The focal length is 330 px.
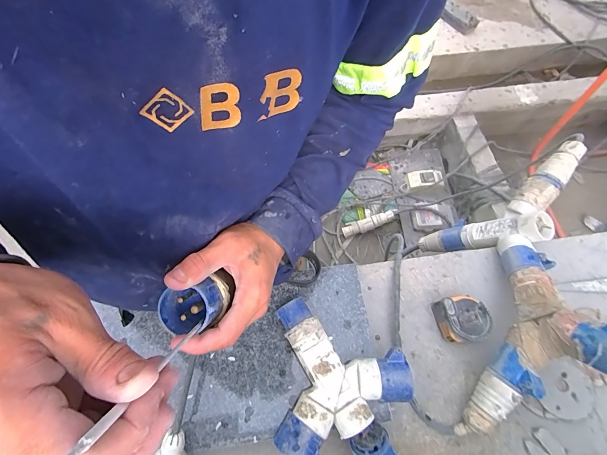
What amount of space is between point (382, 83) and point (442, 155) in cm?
125.7

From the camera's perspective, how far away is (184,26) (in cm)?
14.9

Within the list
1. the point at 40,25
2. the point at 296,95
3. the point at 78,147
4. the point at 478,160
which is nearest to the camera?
the point at 40,25

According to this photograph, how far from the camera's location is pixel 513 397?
17.39 inches

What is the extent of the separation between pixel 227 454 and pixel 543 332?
446 millimetres

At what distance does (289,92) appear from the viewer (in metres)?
0.207

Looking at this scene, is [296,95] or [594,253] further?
[594,253]

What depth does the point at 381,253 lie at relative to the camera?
1321 mm

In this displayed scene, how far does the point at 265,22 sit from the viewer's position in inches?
6.41

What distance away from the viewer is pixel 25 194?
0.649 ft

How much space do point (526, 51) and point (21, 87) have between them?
2.096 meters

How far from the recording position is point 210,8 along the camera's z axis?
0.147m

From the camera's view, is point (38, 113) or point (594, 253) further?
point (594, 253)

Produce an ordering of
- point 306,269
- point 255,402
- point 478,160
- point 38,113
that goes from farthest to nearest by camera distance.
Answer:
point 478,160, point 306,269, point 255,402, point 38,113

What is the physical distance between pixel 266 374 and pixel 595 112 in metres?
1.750

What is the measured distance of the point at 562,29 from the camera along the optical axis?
158.7 cm

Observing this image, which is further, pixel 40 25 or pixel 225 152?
pixel 225 152

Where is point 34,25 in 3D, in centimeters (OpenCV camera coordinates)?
(-11.6, -8.7, 13.1)

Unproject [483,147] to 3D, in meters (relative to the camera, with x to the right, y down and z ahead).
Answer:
(0.696, -0.315, 1.296)

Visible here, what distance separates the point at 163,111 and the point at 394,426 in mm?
500

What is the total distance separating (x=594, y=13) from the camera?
5.241ft

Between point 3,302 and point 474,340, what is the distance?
21.04 inches

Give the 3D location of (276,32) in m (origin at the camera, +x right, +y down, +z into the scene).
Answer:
(-0.015, -0.104, 0.169)
